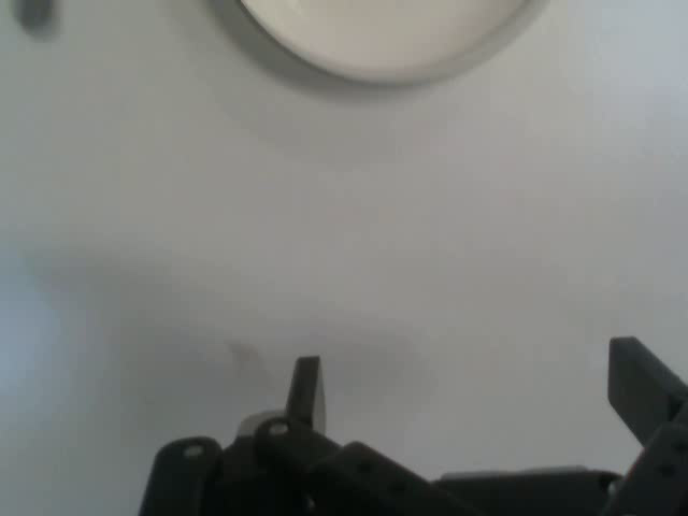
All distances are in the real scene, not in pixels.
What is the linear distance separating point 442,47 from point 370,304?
0.466 feet

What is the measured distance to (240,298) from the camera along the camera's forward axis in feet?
1.21

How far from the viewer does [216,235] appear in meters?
0.36

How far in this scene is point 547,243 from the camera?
1.155 feet

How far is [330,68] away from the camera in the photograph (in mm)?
335

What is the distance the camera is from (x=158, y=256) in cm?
36.9

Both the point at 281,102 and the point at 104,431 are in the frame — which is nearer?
the point at 281,102

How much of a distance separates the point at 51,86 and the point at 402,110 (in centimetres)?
19.1

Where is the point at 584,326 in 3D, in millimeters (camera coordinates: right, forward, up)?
(131, 357, -38)

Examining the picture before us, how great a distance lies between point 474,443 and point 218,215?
19.4cm

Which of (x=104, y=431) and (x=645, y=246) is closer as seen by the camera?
(x=645, y=246)

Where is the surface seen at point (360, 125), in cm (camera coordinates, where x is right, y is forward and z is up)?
(0.9, 34.9, 7.1)

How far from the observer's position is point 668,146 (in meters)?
0.34

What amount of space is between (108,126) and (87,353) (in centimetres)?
13.1

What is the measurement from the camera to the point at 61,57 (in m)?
0.35

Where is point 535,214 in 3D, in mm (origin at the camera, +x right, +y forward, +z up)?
(103, 350, 23)

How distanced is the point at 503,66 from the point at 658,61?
7.8 cm

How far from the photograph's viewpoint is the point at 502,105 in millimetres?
342

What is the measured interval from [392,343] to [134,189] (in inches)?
6.61

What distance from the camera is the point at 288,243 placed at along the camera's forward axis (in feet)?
1.19
